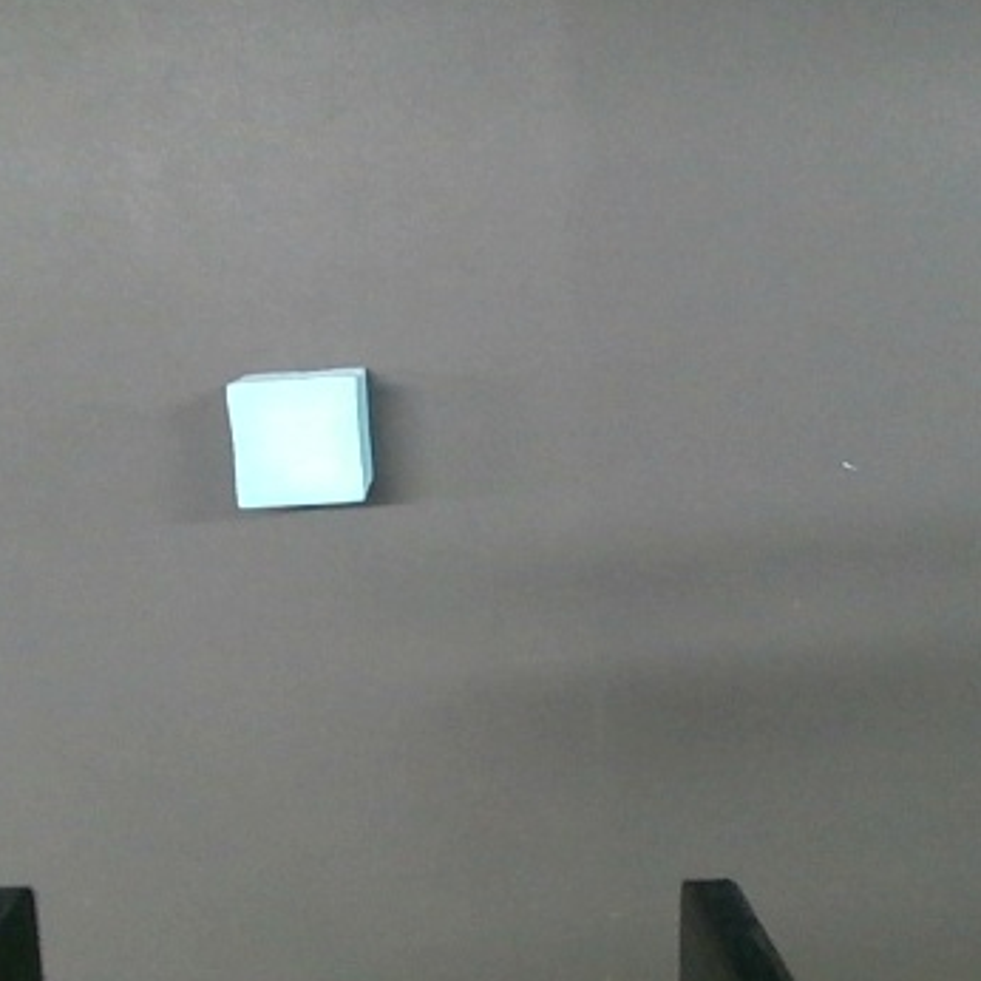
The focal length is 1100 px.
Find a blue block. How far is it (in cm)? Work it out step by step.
Position in the image: (301, 443)
Edge pixels: (233, 443), (369, 434)
Size in pixels = sqrt((369 - 233)^2 + (443 - 434)^2) = 136 px
Actual size: about 6.4 cm
Depth = focal length * actual size / size in pixels = 1100 * 6.4 / 136 = 51.8 cm
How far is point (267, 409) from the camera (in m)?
0.510
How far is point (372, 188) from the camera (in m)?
0.546
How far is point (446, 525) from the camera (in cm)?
58.1
